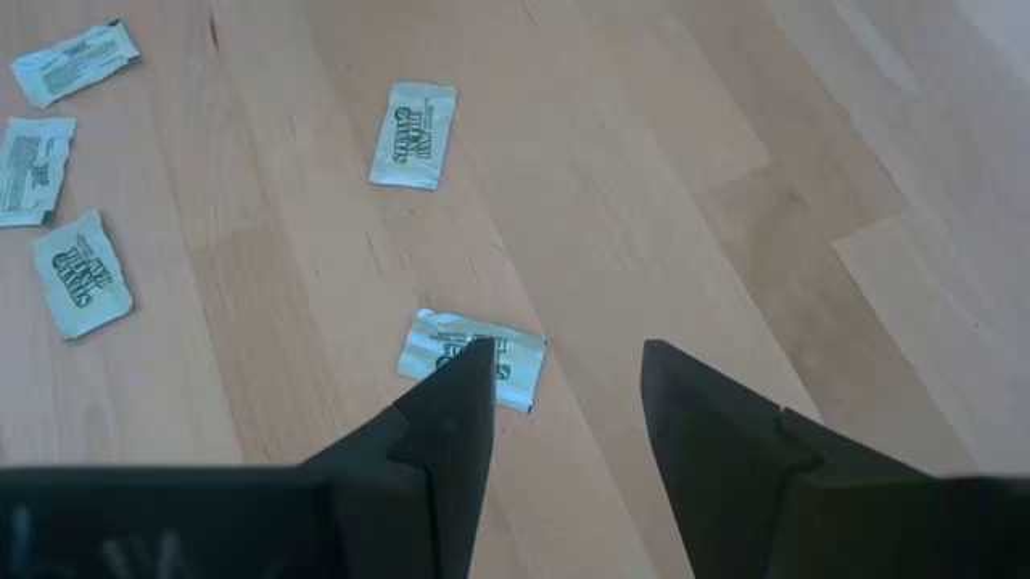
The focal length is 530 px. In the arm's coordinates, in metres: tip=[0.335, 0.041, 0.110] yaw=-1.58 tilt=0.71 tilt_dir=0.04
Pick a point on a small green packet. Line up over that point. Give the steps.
Small green packet: pixel (73, 251)
Where the gripper would land: (552, 430)
Error right in the image ≈ -0.228 m
Error up in the image ≈ 0.080 m
Image right, in the arm's axes = (cos(yaw), sin(yaw)) = (cos(-1.58), sin(-1.58)) = (-0.009, -1.000)
Image up, in the arm's axes = (-sin(yaw), cos(yaw)) = (1.000, -0.009)
Move = error right × image right + error up × image up = -0.228 × (-0.009, -1.000) + 0.080 × (1.000, -0.009) = (0.082, 0.227) m
New position = tip + move = (0.335, 0.041) + (0.082, 0.227) = (0.417, 0.268) m
Distance to move = √(0.082² + 0.227²) = 0.241 m
Already lined up (within 0.02 m)? 0.241 ≥ 0.02, so no
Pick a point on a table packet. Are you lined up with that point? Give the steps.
Table packet: pixel (420, 113)
Where the gripper would land: (552, 430)
Error right in the image ≈ -0.066 m
Error up in the image ≈ 0.159 m
Image right, in the arm's axes = (cos(yaw), sin(yaw)) = (cos(-1.58), sin(-1.58)) = (-0.009, -1.000)
Image up, in the arm's axes = (-sin(yaw), cos(yaw)) = (1.000, -0.009)
Move = error right × image right + error up × image up = -0.066 × (-0.009, -1.000) + 0.159 × (1.000, -0.009) = (0.160, 0.065) m
New position = tip + move = (0.335, 0.041) + (0.160, 0.065) = (0.495, 0.106) m
Distance to move = √(0.160² + 0.065²) = 0.173 m
Lined up (within 0.02 m)? 0.173 ≥ 0.02, so no
